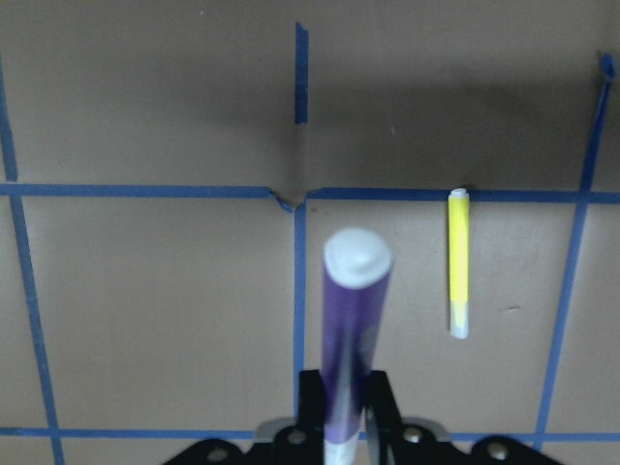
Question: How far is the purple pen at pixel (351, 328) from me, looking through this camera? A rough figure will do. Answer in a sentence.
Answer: The purple pen at pixel (351, 328) has a depth from the camera of 11 cm.

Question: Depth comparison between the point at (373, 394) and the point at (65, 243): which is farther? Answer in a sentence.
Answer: Of the point at (373, 394) and the point at (65, 243), the one farther from the camera is the point at (65, 243).

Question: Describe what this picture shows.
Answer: A black gripper holds a purple, white-ended, pen-like object above a tan surface marked with a grid of blue tape, where a yellow stick with pale ends lies.

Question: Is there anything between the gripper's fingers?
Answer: Yes, there is.

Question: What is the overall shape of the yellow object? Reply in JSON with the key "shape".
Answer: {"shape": "long thin stick"}

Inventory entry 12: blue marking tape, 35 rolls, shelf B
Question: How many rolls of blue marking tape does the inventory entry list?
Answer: The entry lists 35 rolls of blue marking tape.

